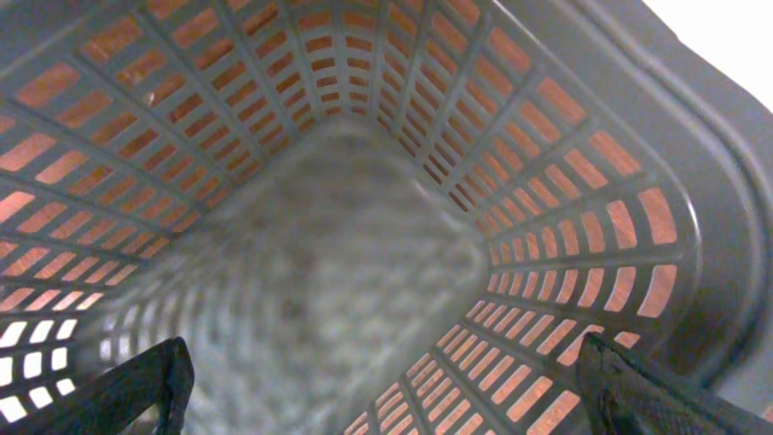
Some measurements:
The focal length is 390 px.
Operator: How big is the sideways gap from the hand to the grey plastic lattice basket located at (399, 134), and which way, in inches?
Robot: right: 0.4 in
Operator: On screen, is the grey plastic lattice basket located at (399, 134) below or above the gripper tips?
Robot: above
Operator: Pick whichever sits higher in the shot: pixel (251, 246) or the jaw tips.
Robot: pixel (251, 246)
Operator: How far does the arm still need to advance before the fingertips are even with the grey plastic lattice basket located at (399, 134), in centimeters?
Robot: 30.7 cm
